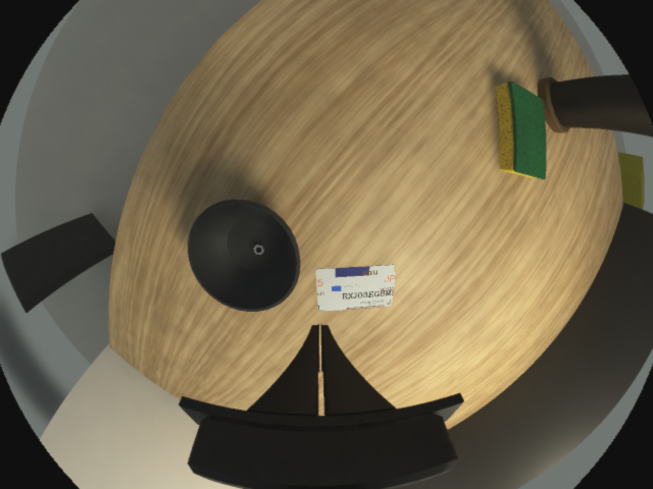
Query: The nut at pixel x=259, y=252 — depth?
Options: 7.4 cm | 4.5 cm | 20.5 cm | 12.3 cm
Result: 20.5 cm
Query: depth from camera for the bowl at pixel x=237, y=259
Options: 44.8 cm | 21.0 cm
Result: 21.0 cm
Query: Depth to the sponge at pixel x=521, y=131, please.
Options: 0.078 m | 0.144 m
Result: 0.144 m
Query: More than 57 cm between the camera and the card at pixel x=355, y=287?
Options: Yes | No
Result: No
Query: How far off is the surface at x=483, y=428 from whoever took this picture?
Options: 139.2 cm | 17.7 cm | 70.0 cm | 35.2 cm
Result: 35.2 cm
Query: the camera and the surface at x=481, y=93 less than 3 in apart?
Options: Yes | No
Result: No
